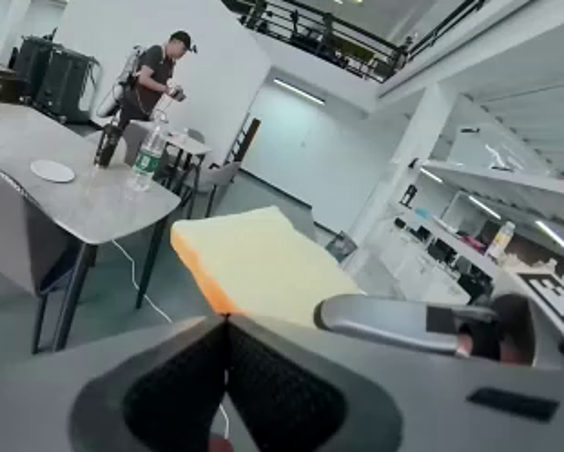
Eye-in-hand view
the point at (58, 333) distance from lens:
0.7 meters
the point at (211, 8) z-depth:
2.9 meters
depth difference (the point at (258, 0) farther than the point at (198, 89)):
0.8 meters
farther object (the point at (252, 22) | the point at (327, 193)):
the point at (327, 193)
line length the point at (327, 193) to the point at (198, 89):
3.6 meters
